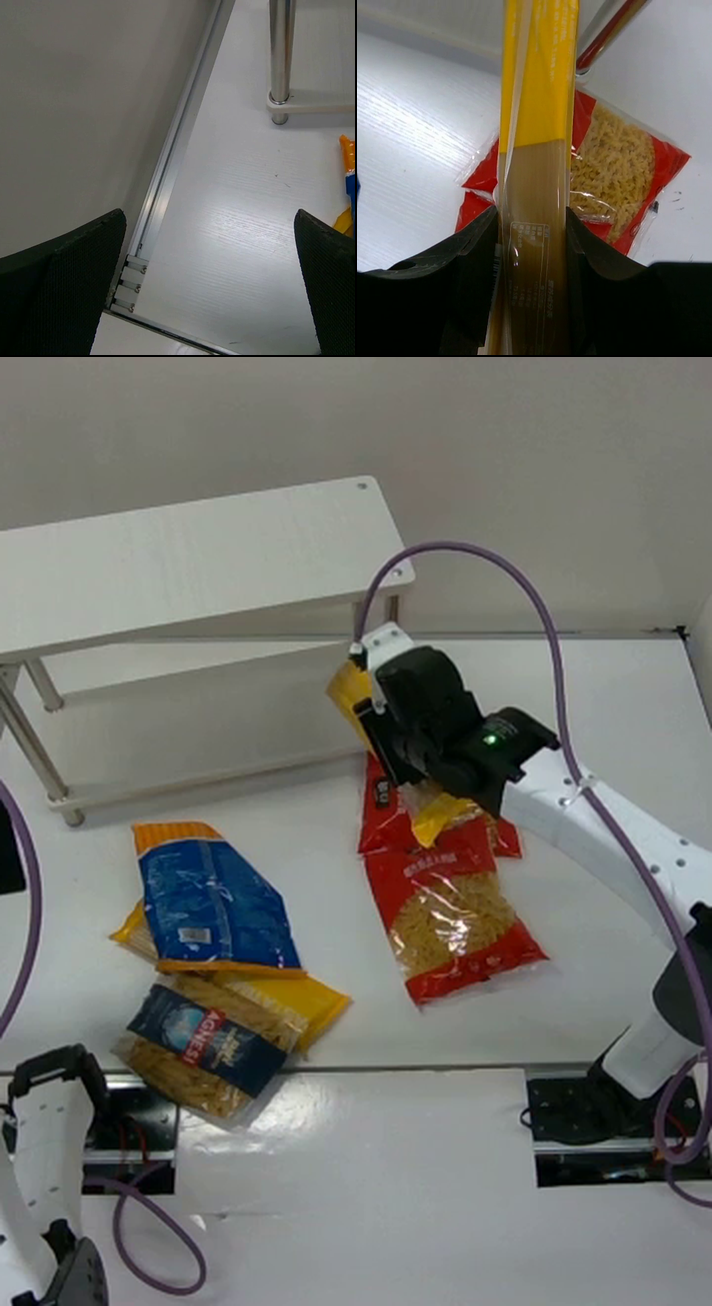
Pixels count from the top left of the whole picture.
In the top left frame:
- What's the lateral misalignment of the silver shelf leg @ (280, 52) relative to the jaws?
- It comes to 7.1 cm to the right.
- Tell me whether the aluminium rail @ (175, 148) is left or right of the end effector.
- I'm going with left.
